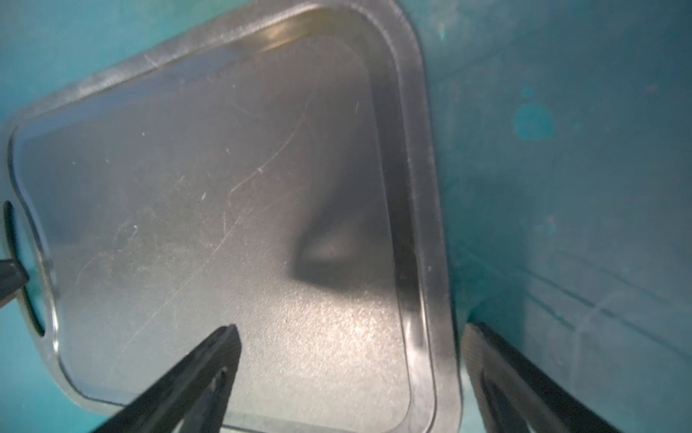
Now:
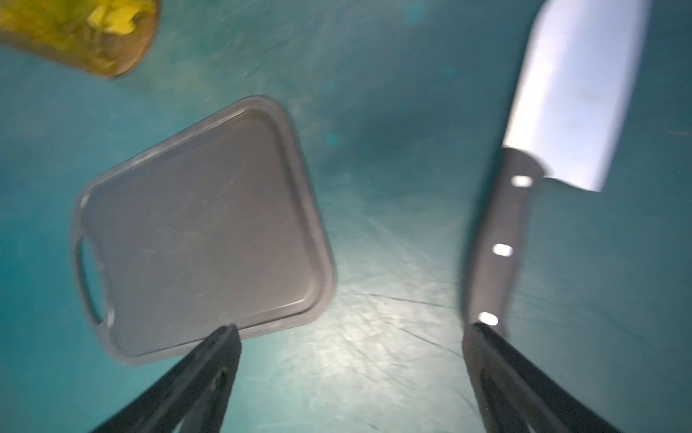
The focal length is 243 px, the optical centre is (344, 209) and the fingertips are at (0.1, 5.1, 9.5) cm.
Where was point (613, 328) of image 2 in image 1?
out of view
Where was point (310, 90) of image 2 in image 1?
out of view
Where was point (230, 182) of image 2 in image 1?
[257, 170]
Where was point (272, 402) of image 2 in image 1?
out of view
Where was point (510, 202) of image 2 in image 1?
out of view
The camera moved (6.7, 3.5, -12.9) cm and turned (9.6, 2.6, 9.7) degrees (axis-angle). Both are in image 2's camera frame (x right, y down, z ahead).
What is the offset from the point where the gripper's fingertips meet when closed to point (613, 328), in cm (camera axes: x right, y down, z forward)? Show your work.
Match in image 1: out of view, so can't triangulate
Depth by eye: about 17.2 cm
Right of the camera: about 19.1 cm
Down from the camera: about 7.9 cm
From the fingertips = (right, down, depth) - fingertips = (19.1, 7.9, 17.2) - (0.1, 5.1, 9.5) = (19.0, 2.8, 7.7) cm
If I closed now, would that point be between the fingertips? no
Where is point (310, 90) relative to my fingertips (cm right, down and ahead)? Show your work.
Match in image 1: out of view, so can't triangulate
Depth by eye: about 22.5 cm
Right of the camera: about -3.1 cm
Down from the camera: about -10.2 cm
From the fingertips = (right, down, depth) - fingertips = (-3.1, -10.2, 22.5) - (0.1, 5.1, 9.5) = (-3.2, -15.3, 13.0) cm
If I closed now, would that point be between the fingertips? no
